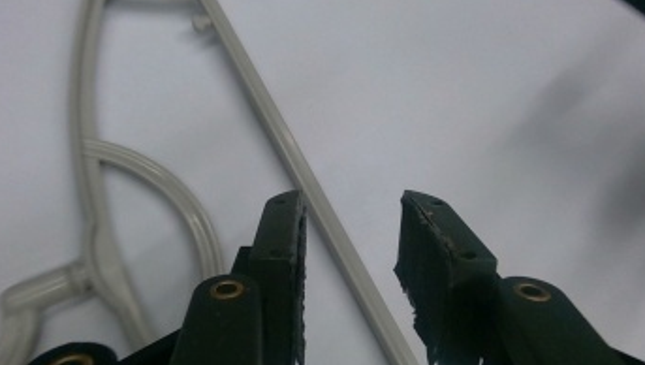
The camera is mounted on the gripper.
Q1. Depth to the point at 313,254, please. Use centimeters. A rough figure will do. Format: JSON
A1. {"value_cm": 19}

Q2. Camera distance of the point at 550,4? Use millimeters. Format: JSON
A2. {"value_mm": 337}

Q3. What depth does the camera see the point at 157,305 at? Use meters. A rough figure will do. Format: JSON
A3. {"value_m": 0.17}

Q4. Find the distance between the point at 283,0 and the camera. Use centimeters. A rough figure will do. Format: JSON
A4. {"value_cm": 27}

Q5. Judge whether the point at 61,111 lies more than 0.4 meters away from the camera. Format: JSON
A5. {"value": false}

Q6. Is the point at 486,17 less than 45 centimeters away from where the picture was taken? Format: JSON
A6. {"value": true}

